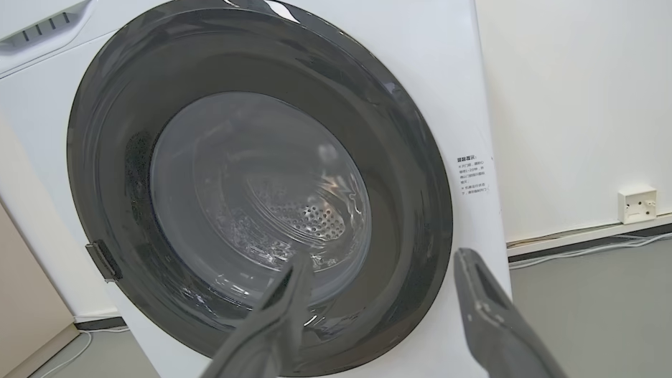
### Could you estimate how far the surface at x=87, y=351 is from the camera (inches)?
Roughly 42.6 in from the viewpoint.

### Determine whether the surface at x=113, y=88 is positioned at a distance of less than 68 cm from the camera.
Yes.

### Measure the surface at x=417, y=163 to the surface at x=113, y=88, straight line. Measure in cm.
Approximately 32.8 cm.

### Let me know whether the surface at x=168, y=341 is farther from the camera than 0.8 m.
No.

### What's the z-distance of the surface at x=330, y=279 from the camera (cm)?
Close to 44.6 cm.

